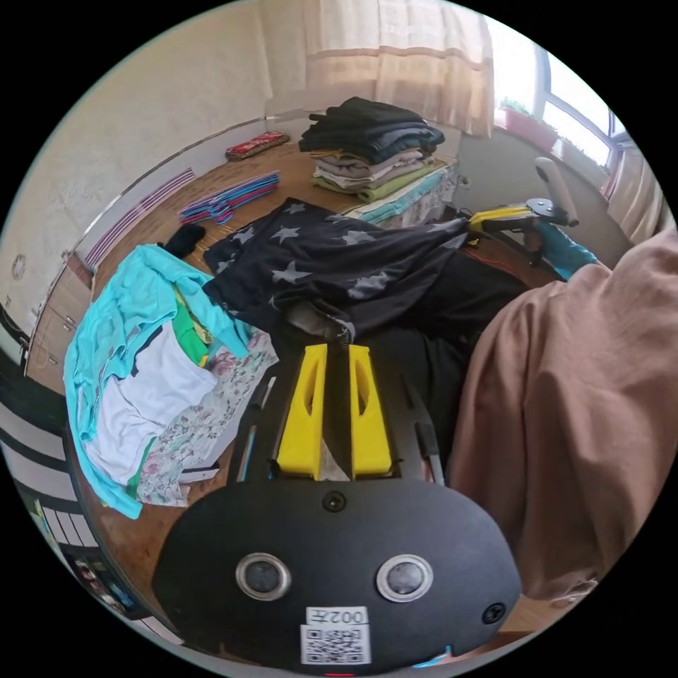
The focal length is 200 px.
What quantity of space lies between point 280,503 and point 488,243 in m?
1.854

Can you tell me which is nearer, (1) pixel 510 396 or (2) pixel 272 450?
(2) pixel 272 450

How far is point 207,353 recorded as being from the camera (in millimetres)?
314

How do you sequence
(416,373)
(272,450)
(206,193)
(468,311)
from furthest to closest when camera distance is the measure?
(206,193) > (468,311) > (416,373) > (272,450)

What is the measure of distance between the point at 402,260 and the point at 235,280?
0.317 metres

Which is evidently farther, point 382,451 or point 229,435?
point 229,435

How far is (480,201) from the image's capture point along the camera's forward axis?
3.530ft

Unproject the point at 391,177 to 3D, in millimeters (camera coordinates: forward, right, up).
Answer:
(540, 171, 586)

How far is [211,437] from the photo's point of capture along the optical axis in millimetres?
497

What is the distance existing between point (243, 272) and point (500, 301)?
453 millimetres

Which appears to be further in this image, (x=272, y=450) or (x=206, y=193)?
(x=206, y=193)

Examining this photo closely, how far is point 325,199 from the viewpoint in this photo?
0.567 m

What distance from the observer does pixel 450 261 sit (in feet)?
0.885

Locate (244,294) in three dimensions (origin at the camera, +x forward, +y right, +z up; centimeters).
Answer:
(34.0, -18.3, 9.4)

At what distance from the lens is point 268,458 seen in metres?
0.060

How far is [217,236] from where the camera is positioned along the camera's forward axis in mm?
520

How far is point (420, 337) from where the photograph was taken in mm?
236

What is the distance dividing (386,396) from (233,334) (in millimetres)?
338

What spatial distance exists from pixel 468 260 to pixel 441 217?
4.944 ft

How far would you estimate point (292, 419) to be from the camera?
0.075 meters

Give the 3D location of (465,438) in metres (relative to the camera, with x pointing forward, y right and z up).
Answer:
(0.136, 0.101, -0.077)

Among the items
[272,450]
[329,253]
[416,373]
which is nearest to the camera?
[272,450]

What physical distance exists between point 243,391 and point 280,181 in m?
0.918
